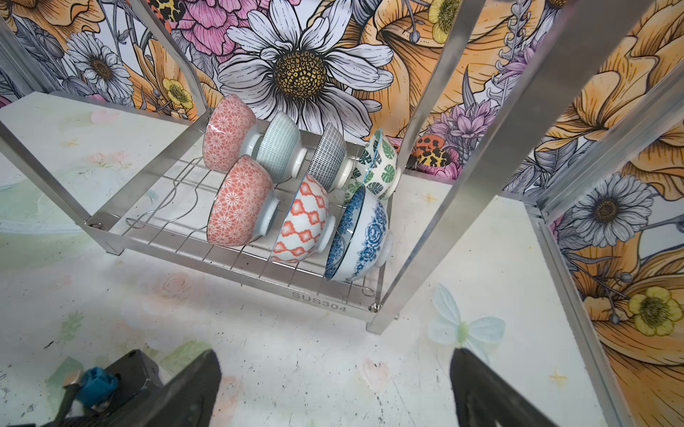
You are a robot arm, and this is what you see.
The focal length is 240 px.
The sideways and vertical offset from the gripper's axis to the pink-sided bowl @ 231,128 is 144 mm to the left and 51 mm up.
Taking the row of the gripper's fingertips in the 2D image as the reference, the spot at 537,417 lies below it.
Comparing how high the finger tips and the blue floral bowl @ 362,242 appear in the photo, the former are lower.
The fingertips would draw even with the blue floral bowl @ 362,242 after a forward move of 151 mm.
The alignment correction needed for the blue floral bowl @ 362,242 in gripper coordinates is 30 mm to the right and 38 mm down.
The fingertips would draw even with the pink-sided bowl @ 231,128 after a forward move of 305 mm.
